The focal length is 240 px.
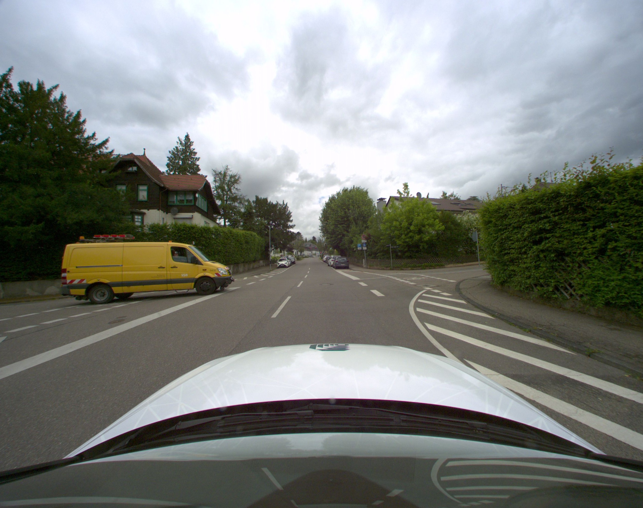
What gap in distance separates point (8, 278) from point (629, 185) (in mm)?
27405

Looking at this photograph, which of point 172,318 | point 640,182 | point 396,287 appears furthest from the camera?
point 396,287

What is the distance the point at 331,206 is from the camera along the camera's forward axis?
4667cm

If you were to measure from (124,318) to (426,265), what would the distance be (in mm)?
22617

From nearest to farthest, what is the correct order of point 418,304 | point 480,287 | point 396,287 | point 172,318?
point 172,318, point 418,304, point 480,287, point 396,287

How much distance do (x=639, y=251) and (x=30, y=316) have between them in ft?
49.4

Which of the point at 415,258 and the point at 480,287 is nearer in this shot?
the point at 480,287

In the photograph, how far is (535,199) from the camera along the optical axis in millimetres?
5964

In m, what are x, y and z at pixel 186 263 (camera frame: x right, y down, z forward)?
(-5.86, 0.45, 10.11)

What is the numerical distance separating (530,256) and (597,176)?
2.44 meters

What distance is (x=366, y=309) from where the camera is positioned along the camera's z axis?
6534mm

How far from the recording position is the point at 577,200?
196 inches

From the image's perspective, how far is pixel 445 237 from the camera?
915 inches

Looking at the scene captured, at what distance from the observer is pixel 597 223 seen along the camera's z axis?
15.9ft

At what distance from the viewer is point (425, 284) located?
444 inches

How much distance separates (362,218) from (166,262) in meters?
37.3

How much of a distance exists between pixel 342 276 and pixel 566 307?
1282cm

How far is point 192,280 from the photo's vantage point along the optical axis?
10156 mm

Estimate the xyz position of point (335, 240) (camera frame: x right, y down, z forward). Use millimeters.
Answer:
(1865, -2188, 45462)

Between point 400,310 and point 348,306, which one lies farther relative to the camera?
point 348,306

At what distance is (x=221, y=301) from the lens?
8.37 m

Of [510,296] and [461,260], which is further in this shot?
[461,260]

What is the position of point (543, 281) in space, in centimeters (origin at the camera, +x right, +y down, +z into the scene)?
(542, 71, 600)
